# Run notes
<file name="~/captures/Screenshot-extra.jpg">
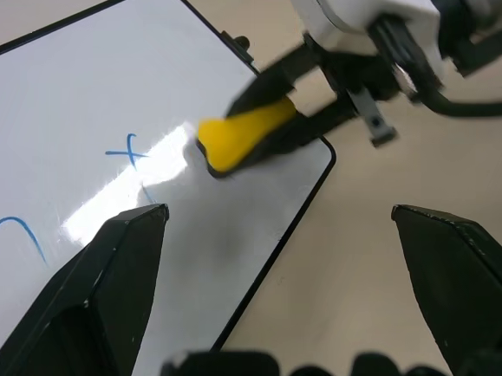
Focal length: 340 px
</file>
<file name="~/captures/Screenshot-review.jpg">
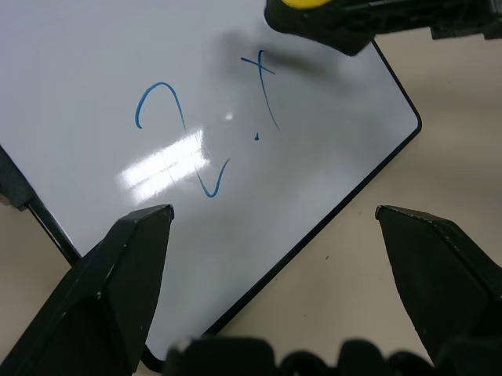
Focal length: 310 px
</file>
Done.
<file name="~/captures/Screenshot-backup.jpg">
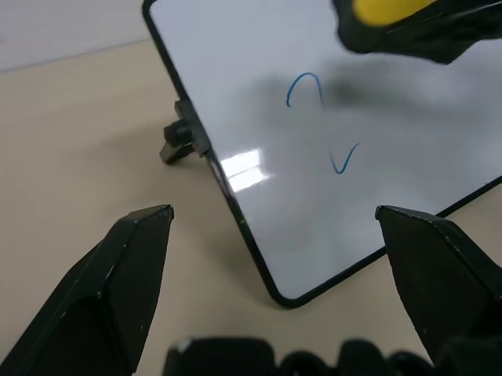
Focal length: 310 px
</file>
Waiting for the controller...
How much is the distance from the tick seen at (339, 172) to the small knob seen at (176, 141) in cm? 9.9 cm
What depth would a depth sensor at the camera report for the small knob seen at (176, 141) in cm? 16.7 cm
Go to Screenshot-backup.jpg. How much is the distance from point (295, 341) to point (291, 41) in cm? 17.8 cm
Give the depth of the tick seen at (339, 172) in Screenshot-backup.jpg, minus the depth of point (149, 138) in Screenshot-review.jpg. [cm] 3.2 cm
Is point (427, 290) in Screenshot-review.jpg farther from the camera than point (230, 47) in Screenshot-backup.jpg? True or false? false
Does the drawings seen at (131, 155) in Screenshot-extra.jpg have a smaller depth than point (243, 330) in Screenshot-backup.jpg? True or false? false
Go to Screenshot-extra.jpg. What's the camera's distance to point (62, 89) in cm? 19.5 cm
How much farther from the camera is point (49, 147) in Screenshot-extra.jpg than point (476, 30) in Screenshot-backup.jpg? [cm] 6.2 cm
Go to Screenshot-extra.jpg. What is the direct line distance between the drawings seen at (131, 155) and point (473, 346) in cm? 18.2 cm
